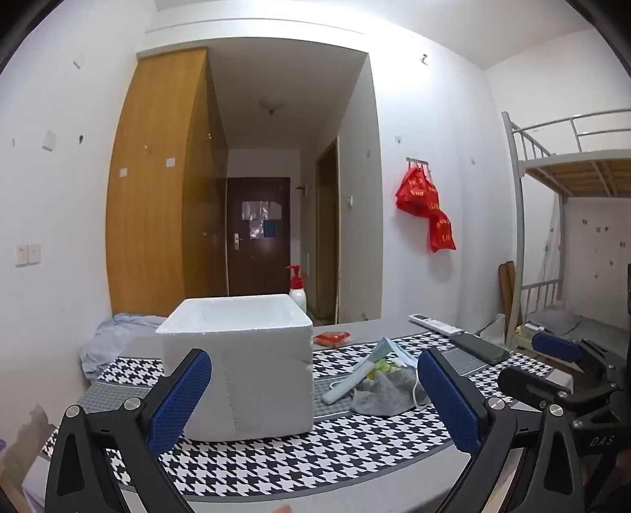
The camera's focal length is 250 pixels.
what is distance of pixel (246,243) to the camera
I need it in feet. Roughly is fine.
13
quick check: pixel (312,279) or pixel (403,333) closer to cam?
pixel (403,333)
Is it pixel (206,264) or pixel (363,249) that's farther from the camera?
pixel (206,264)
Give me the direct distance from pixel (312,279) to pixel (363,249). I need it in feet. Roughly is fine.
5
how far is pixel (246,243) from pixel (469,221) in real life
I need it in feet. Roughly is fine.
11
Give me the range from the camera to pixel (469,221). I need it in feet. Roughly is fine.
6
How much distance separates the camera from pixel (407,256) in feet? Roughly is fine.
5
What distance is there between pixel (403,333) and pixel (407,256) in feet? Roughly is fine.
4
